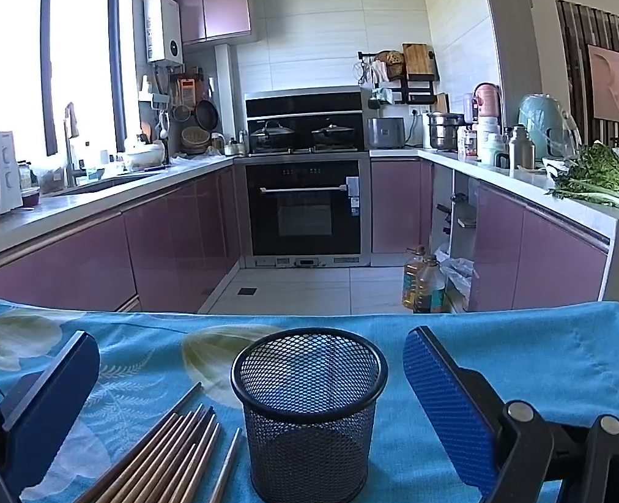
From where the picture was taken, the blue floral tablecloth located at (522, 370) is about 30.8 centimeters away.
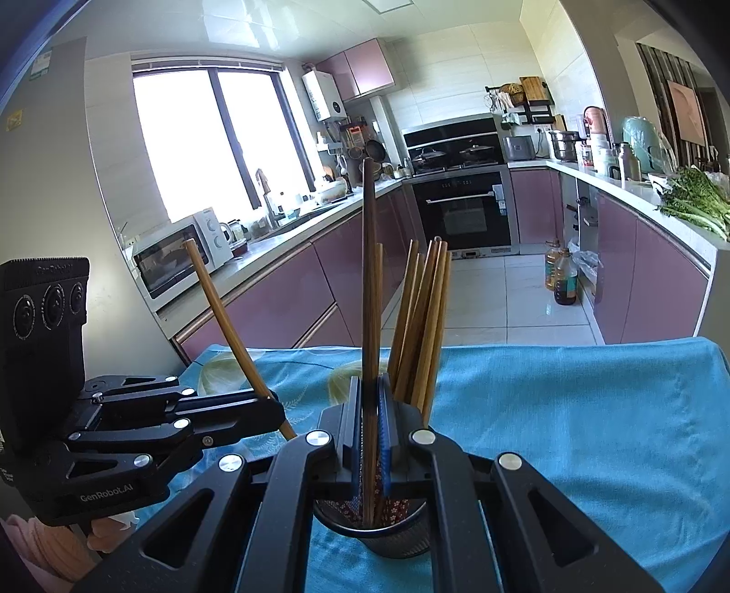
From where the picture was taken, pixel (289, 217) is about 163.7 centimeters away.
